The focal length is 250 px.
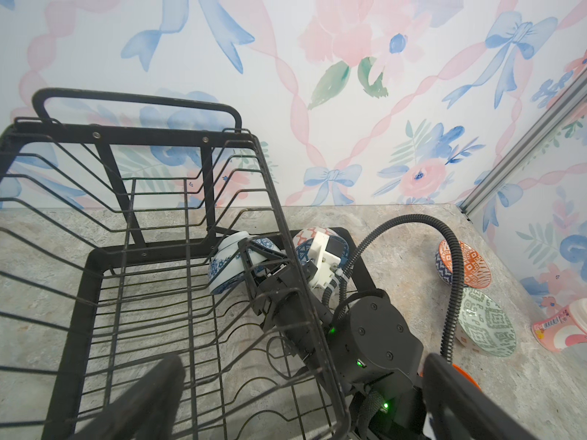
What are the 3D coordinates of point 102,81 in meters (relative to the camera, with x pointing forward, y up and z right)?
(0.356, 0.179, -0.263)

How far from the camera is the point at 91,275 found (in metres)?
0.34

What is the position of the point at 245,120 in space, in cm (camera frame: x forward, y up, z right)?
(44.0, 16.2, -8.4)

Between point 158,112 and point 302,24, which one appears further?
point 158,112

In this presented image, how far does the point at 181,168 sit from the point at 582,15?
2.561 feet

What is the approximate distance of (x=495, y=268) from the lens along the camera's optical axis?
60.6 centimetres

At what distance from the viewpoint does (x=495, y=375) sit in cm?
42.5

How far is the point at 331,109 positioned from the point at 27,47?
0.42 m

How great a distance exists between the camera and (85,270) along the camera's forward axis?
0.33 m

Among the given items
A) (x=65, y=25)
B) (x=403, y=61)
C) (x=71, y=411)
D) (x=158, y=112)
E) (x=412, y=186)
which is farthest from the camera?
(x=412, y=186)

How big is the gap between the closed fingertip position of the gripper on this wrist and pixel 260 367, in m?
0.30

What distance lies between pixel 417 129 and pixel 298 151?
272mm

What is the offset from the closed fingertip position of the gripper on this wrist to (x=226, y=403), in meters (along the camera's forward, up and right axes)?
(0.217, -0.164, -0.087)

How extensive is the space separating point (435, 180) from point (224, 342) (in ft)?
2.13

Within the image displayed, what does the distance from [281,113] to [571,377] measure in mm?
737

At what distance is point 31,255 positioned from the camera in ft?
1.29

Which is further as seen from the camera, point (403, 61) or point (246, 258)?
point (403, 61)

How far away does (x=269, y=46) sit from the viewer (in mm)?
371

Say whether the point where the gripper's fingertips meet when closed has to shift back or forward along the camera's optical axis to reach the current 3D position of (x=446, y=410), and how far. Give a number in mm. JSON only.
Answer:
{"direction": "back", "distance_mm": 17}

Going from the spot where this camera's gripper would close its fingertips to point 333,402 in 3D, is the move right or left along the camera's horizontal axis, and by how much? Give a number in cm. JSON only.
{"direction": "right", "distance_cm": 2.0}

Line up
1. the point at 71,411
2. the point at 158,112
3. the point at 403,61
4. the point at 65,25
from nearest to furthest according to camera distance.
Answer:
1. the point at 71,411
2. the point at 65,25
3. the point at 158,112
4. the point at 403,61

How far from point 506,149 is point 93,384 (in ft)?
3.15

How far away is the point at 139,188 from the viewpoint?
1.589 feet

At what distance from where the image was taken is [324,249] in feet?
1.09

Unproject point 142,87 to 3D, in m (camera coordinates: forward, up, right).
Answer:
(0.371, 0.180, -0.218)

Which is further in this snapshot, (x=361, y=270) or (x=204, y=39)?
(x=361, y=270)

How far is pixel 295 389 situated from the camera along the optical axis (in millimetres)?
349
